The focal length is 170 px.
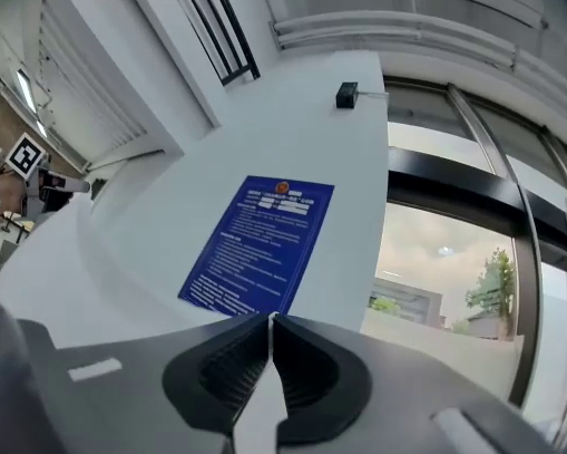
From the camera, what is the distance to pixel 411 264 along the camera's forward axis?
61.5 cm

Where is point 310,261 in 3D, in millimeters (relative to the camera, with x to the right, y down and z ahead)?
(59, 76, 363)

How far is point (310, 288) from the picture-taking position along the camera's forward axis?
0.334 meters

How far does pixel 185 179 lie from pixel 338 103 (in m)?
0.781

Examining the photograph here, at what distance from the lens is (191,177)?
0.698 meters

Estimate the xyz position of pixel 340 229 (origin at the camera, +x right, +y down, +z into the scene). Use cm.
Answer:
(13.3, 0.5, 38.4)

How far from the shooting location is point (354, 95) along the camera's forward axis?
61.0 centimetres

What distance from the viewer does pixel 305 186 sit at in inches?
18.59

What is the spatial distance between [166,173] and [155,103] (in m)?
0.392

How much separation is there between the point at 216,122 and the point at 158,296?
101.9 centimetres

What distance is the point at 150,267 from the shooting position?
1.618 ft

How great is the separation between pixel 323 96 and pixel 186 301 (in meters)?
1.099

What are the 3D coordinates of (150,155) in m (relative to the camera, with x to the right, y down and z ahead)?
(-1.109, -0.610, 1.136)

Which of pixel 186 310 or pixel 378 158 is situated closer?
pixel 186 310

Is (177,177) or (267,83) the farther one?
(267,83)

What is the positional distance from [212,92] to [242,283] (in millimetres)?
1087

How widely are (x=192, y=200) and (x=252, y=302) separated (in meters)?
0.473

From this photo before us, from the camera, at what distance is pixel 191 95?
0.781m

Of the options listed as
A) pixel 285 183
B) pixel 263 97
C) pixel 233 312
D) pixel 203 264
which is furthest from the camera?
pixel 263 97

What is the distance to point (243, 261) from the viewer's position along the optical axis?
402mm

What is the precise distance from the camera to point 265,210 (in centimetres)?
46.5

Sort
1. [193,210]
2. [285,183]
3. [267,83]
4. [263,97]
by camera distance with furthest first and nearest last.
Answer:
[267,83], [263,97], [193,210], [285,183]

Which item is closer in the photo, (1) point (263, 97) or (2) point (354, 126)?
(2) point (354, 126)
